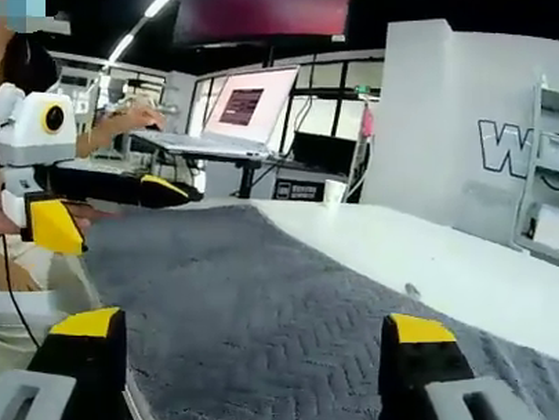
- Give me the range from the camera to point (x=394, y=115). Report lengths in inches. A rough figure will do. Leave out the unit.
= 104
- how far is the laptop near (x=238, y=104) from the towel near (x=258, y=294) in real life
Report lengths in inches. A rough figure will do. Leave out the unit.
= 26
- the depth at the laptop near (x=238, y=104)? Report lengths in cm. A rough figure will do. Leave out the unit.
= 81
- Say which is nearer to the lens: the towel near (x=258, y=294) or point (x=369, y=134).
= towel near (x=258, y=294)
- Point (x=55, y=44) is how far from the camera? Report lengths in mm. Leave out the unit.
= 3721
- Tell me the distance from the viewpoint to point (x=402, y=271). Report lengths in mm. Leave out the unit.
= 455
